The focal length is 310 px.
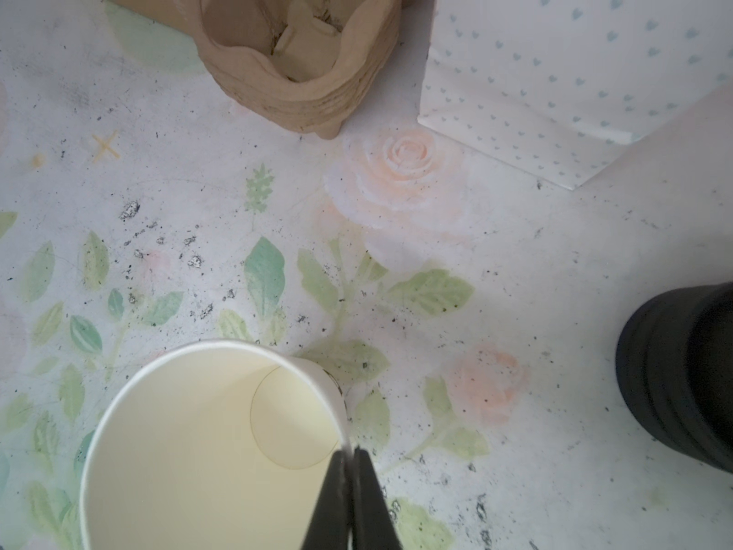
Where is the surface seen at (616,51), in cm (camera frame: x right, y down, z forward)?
(9.2, -7.7, 12.4)

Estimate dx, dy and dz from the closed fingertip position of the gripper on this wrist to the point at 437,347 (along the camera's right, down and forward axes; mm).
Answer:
(52, -11, 108)

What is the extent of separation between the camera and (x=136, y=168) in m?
0.24

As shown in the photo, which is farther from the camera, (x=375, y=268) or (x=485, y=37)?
(x=375, y=268)

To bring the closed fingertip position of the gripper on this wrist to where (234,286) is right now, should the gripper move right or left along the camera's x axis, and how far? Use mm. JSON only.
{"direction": "left", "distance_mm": 90}

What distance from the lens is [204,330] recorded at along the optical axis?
0.21 meters

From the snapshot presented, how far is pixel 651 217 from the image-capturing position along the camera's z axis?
20.2 cm

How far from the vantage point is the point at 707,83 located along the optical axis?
0.394 feet

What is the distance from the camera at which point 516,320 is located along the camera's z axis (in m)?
0.20

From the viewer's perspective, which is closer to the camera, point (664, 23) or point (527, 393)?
point (664, 23)

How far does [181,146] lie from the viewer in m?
0.24

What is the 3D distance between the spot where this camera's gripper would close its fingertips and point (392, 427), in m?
0.11

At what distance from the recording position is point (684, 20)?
0.11 m

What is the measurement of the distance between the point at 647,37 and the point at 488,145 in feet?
0.31

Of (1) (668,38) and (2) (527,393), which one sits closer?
(1) (668,38)

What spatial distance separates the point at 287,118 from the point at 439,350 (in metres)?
0.16

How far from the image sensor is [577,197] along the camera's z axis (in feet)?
0.68

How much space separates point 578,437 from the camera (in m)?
0.18

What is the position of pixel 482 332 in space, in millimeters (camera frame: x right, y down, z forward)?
(73, 35, 199)

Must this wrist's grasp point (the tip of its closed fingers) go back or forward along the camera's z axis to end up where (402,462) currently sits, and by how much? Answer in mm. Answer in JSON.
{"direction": "forward", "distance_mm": 98}

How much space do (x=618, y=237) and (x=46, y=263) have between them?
414 millimetres

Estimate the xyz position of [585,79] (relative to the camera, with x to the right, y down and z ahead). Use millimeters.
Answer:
(90, -75, 137)

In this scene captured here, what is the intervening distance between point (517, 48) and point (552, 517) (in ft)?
0.75

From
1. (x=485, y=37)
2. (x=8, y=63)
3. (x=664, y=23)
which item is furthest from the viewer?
(x=8, y=63)

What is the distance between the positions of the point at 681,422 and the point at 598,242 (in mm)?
98

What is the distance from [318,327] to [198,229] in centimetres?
11.6

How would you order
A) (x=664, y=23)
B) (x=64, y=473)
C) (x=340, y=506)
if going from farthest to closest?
(x=64, y=473), (x=664, y=23), (x=340, y=506)
